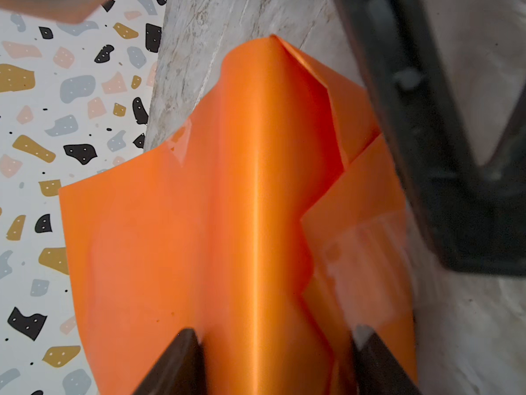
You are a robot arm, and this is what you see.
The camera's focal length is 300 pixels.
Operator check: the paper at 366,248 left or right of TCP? Right
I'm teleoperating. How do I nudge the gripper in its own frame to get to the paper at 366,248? Right 2.7 cm, up 2.6 cm, forward 1.2 cm
